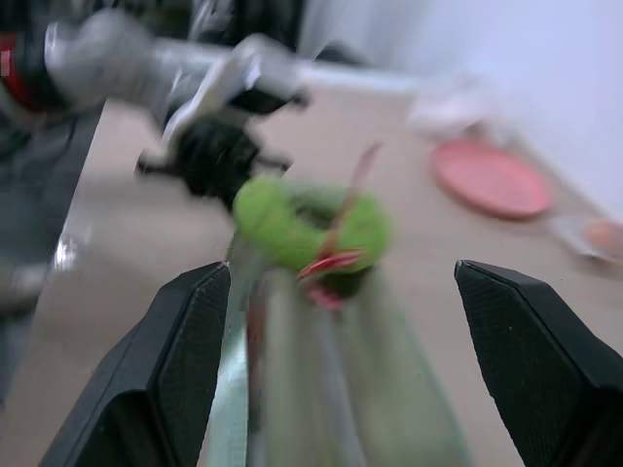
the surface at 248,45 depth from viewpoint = 25.2 cm
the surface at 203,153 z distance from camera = 26.2 cm
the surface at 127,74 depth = 27.9 cm
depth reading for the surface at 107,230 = 38.1 cm
